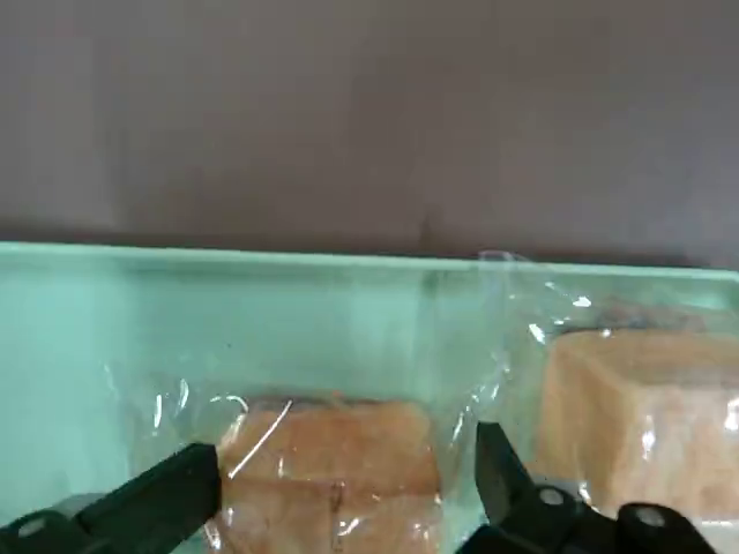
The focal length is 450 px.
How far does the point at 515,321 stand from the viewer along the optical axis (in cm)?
16.1

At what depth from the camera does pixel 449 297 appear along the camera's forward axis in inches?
6.22

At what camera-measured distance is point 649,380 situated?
138mm

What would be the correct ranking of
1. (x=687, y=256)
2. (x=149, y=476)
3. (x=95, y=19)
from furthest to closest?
(x=687, y=256)
(x=95, y=19)
(x=149, y=476)

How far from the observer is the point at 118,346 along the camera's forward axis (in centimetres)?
15.5

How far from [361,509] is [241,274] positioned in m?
0.084

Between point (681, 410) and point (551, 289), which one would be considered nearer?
point (681, 410)

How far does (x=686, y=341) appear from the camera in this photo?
0.156 m

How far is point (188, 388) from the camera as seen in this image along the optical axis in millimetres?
160

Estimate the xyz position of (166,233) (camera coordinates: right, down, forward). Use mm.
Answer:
(-68, -17, 148)

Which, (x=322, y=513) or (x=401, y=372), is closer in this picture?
(x=322, y=513)

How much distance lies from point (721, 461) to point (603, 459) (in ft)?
0.124

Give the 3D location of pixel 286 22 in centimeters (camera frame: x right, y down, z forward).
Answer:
(-2.6, -8.0, 13.6)

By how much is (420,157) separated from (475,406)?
0.092 metres

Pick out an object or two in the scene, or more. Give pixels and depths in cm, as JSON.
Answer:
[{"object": "green tray", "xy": [92, 335], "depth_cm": 15.4}]

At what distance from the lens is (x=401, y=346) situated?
0.528ft

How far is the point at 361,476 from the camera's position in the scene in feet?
0.451

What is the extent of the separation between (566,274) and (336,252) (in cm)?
8.1
